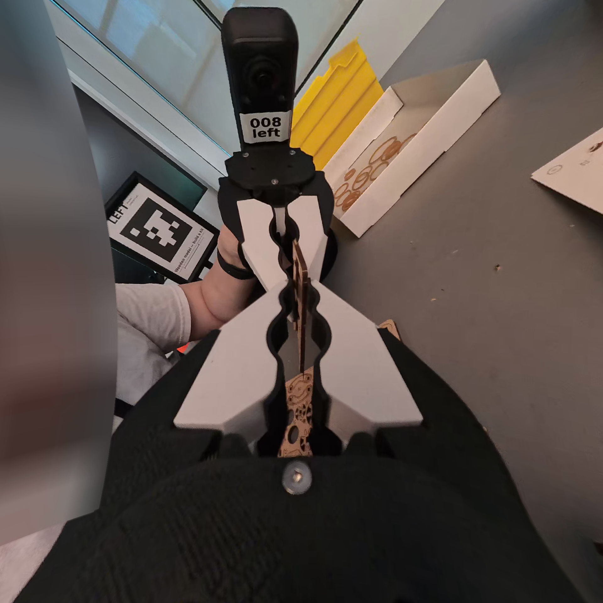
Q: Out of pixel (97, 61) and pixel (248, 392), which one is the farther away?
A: pixel (97, 61)
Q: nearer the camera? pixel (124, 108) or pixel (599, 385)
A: pixel (599, 385)
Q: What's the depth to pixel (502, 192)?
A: ~17.1 centimetres
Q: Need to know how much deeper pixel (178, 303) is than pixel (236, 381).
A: ~34.1 centimetres
